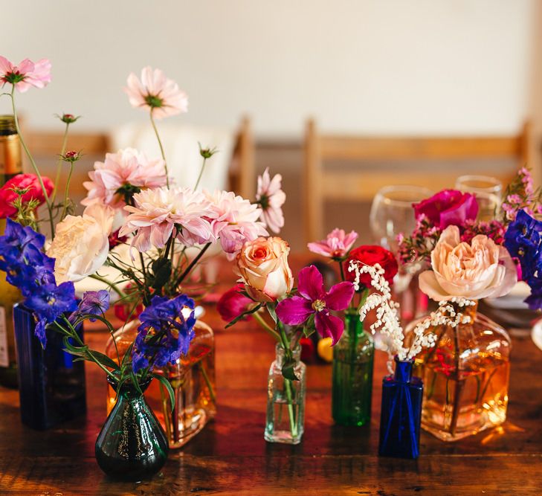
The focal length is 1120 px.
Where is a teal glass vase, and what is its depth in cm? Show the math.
Location: (352, 373)
Opposite edges: (351, 424), (355, 312)
Size in the image = √((355 - 351)² + (424 - 312)²) = 112 px
Physical size ≈ 12.3 cm
Depth = focal length · physical size / size in the image = 1120 · 12.3 / 112 = 123.0 cm
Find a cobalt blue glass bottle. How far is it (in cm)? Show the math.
Location: (46, 375)
Opposite edges: (22, 305), (59, 422)
Size in the image = √((59 - 22)² + (422 - 305)²) = 123 px
Physical size ≈ 13.4 cm
Depth = focal length · physical size / size in the image = 1120 · 13.4 / 123 = 122.0 cm
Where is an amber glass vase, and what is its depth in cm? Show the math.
Location: (465, 378)
Opposite edges: (451, 440), (476, 305)
Size in the image = √((476 - 451)² + (440 - 305)²) = 137 px
Physical size ≈ 15.0 cm
Depth = focal length · physical size / size in the image = 1120 · 15.0 / 137 = 122.6 cm
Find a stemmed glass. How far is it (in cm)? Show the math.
Location: (388, 231)
Opposite edges: (392, 187), (407, 319)
Size in the image = √((407 - 392)² + (319 - 187)²) = 133 px
Physical size ≈ 17.3 cm
Depth = focal length · physical size / size in the image = 1120 · 17.3 / 133 = 145.7 cm
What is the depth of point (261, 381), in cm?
134.5
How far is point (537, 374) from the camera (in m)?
1.381
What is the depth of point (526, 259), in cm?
113.1
